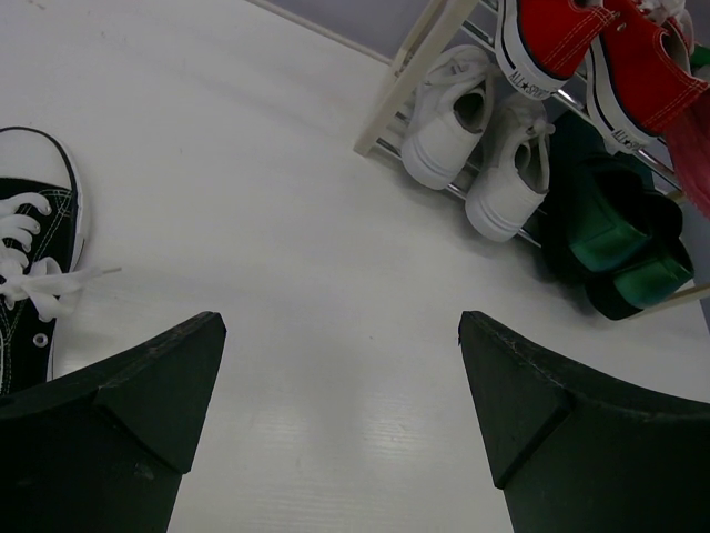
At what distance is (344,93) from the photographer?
535mm

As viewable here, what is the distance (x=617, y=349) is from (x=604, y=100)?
1.171ft

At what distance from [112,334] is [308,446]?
0.179 metres

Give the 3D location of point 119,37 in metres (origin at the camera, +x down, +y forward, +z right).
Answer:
(-0.235, 0.428, -0.238)

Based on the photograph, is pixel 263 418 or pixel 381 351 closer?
pixel 263 418

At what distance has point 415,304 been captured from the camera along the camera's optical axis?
46.2 cm

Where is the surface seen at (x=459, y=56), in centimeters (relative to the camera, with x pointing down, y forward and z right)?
(-25.1, 50.0, 11.8)

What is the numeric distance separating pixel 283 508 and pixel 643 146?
421 mm

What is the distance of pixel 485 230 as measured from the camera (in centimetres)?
49.0

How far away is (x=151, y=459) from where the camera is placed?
0.327 feet

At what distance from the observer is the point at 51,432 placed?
68 millimetres

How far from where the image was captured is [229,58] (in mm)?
479

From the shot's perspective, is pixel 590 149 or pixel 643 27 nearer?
pixel 643 27

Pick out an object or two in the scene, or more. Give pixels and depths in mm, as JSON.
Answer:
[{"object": "table", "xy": [277, 222], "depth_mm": 427}, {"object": "shoe shelf", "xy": [409, 76], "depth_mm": 408}]

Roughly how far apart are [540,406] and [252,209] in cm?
37.3

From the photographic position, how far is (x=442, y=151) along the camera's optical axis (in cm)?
45.4

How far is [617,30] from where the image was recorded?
38.6 cm

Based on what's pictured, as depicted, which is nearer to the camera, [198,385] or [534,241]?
[198,385]
